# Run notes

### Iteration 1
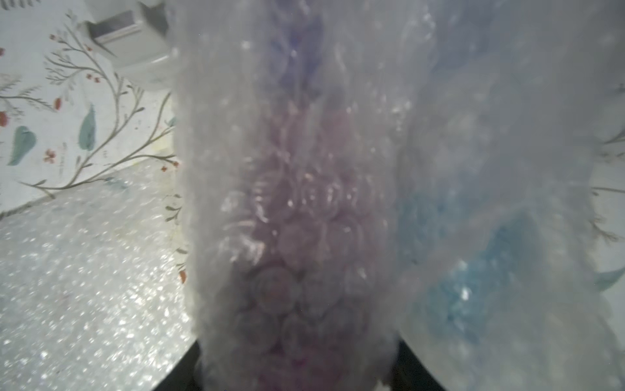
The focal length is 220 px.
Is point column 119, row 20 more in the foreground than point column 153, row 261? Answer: yes

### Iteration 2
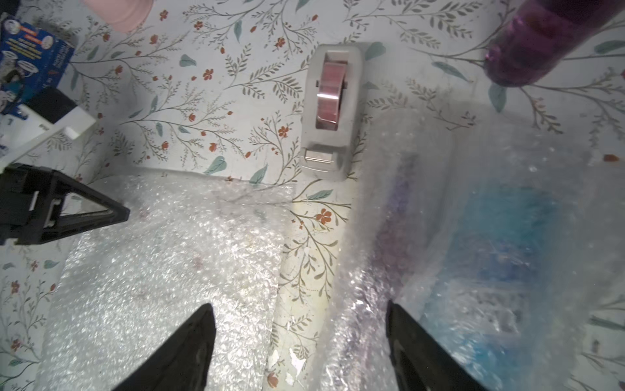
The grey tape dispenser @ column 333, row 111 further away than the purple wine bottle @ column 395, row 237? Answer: yes
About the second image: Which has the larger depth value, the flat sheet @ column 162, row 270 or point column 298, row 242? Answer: the flat sheet @ column 162, row 270
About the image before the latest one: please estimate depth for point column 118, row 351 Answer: 170 millimetres
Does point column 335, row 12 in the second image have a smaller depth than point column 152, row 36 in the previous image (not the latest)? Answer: no
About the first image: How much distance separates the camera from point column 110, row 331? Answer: 170 millimetres
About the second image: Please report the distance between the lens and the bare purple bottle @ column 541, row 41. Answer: 170 millimetres
